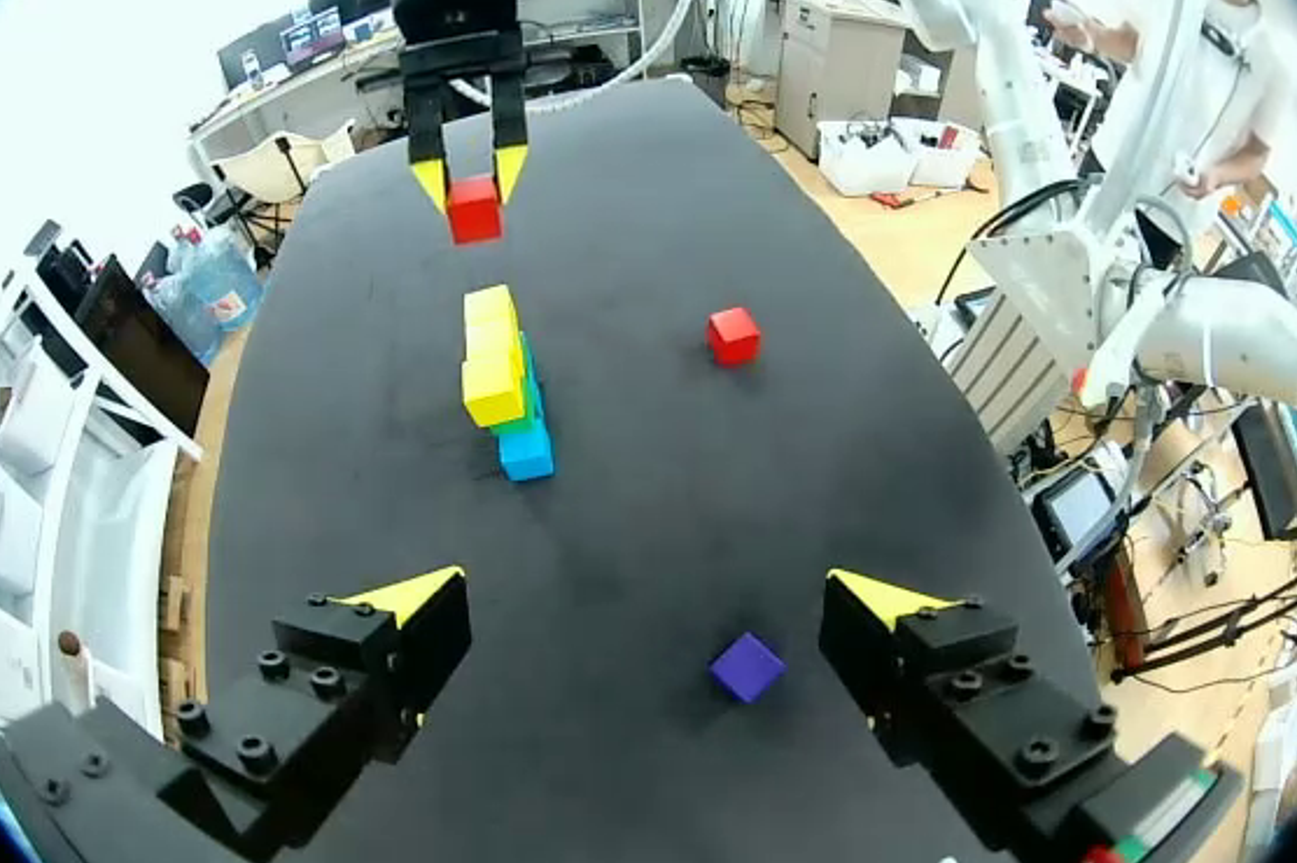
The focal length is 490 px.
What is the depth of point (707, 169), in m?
0.555
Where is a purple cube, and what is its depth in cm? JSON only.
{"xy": [747, 668], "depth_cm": 23.4}
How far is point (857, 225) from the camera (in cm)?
171.6
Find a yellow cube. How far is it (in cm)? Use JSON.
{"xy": [488, 376], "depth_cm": 27.7}
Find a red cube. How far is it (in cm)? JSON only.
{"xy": [472, 206], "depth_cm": 26.0}
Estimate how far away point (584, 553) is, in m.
0.306
